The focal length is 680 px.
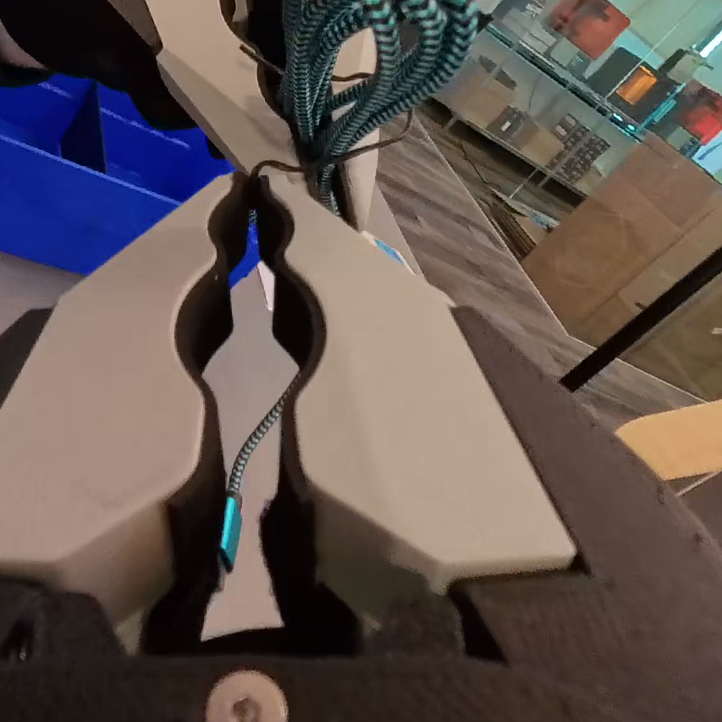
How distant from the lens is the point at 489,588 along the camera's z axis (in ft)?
0.228

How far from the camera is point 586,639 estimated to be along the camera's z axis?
0.219ft

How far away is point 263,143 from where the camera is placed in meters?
0.160

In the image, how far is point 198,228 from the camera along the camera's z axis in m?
0.106

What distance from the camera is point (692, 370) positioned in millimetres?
4204

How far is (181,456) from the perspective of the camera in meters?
0.074

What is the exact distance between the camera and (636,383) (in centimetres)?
387.3
